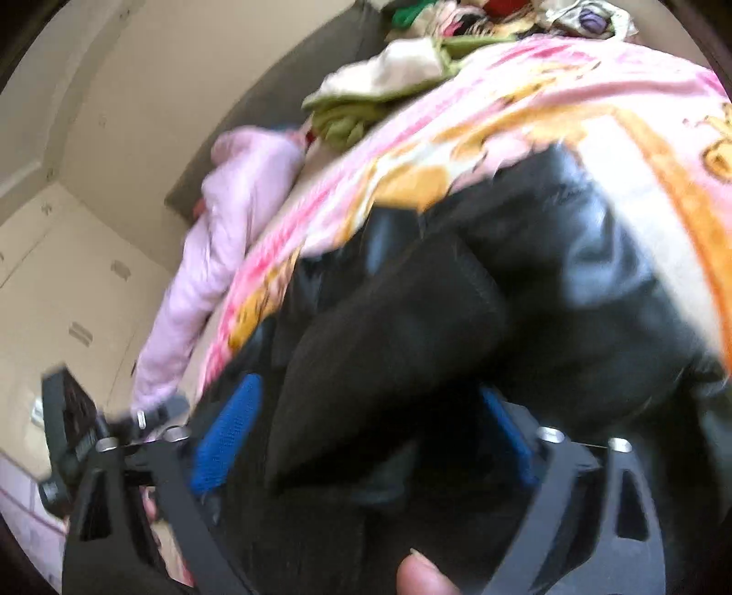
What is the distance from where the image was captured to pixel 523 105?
258mm

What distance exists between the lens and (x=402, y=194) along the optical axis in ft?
1.10

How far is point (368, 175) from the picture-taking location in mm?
435

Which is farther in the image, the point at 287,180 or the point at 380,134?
the point at 287,180

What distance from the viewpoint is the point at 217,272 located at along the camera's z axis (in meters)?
0.75

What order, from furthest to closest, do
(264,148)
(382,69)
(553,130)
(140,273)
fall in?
(140,273) → (264,148) → (382,69) → (553,130)

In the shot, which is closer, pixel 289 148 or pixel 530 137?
pixel 530 137

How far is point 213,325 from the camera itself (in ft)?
2.33

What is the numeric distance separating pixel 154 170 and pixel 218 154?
125.0 cm

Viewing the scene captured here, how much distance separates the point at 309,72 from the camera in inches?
52.44

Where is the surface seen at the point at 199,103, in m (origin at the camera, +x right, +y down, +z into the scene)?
(-1.203, -1.436, 1.407)

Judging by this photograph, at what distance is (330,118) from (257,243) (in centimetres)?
44.1

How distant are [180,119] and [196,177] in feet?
1.70

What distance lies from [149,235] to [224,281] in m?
2.13

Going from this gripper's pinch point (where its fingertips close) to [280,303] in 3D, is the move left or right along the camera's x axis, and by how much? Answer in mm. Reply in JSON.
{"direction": "left", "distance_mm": 124}

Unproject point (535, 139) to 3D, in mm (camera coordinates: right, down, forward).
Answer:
(182, -170, 220)

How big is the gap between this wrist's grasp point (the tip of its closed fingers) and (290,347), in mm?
163

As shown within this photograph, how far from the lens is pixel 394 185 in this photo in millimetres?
361

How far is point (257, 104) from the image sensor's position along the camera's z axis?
1438 millimetres

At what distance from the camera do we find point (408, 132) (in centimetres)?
44.6

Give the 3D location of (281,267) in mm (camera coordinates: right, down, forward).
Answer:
(-147, -59, 484)

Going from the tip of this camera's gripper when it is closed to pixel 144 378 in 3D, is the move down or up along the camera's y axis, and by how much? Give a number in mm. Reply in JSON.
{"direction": "down", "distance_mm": 214}

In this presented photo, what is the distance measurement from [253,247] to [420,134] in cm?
61.6

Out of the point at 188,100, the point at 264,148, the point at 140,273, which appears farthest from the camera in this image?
the point at 140,273

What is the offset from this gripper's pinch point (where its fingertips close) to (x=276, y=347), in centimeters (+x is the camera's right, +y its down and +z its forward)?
(-9.4, 1.3, 15.6)

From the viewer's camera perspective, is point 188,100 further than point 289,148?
Yes

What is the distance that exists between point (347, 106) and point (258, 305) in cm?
62.7
